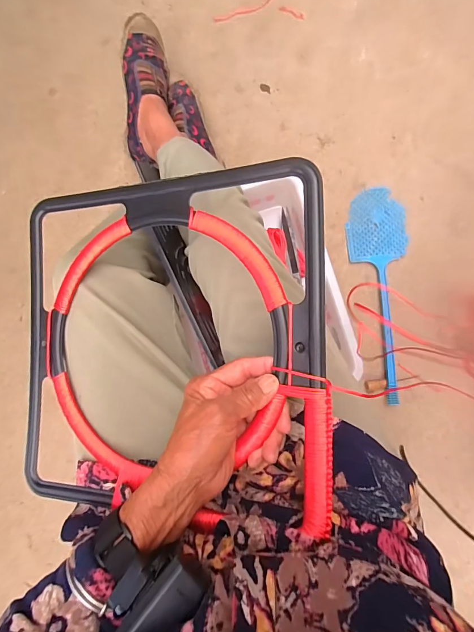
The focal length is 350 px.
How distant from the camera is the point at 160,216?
0.355m

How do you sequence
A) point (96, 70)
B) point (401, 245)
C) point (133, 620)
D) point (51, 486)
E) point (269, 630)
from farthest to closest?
point (96, 70)
point (401, 245)
point (51, 486)
point (133, 620)
point (269, 630)

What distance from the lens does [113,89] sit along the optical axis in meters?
0.769

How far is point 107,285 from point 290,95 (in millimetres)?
615

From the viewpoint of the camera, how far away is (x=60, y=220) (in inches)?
28.87

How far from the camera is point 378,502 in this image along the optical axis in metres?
0.314

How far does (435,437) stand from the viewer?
26.92 inches

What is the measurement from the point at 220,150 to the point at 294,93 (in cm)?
20.1

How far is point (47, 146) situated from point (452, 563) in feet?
3.903

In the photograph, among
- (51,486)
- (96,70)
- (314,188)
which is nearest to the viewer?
(314,188)

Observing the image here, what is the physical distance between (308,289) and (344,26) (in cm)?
76.7

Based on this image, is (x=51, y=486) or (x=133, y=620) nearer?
(x=133, y=620)

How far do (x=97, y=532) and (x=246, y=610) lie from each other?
128mm

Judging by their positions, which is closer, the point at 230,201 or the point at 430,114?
the point at 230,201

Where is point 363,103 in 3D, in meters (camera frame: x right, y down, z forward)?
(0.269, -0.451, 0.732)

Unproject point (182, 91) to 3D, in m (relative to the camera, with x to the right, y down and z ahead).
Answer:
(-0.106, -0.438, 0.673)

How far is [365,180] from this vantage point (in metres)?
0.715

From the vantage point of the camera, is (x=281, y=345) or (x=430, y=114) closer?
(x=281, y=345)

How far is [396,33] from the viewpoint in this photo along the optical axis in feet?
2.409

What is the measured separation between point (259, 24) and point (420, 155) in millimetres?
452

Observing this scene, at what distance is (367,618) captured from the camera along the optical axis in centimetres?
20.3

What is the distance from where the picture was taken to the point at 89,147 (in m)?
0.760

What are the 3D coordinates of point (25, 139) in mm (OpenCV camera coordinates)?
(-470, -392, 766)
